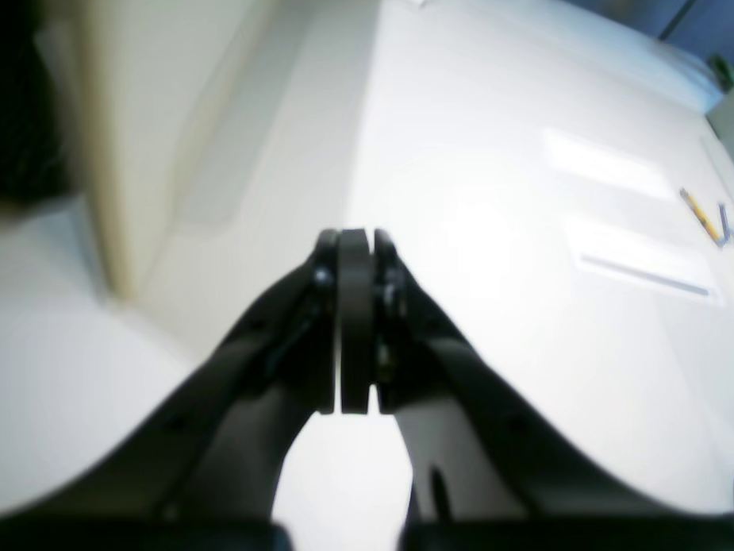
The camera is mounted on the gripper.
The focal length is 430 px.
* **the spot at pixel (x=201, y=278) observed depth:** 39.0 cm
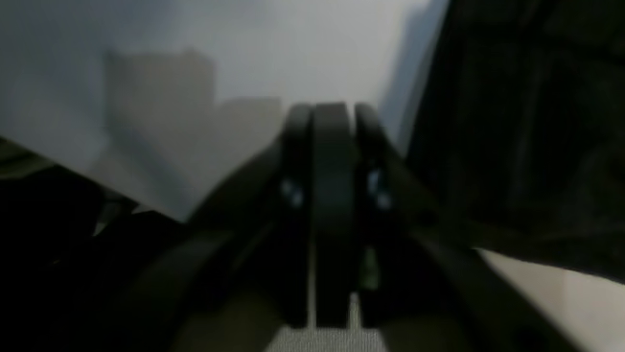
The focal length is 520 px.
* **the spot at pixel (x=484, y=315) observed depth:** 6.5 cm
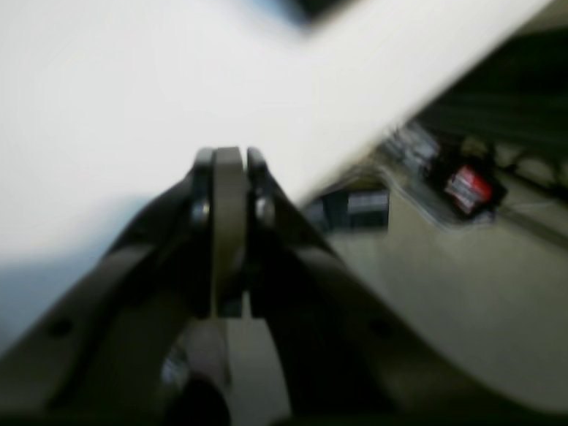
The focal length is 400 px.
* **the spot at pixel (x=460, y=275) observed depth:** 98.7 cm
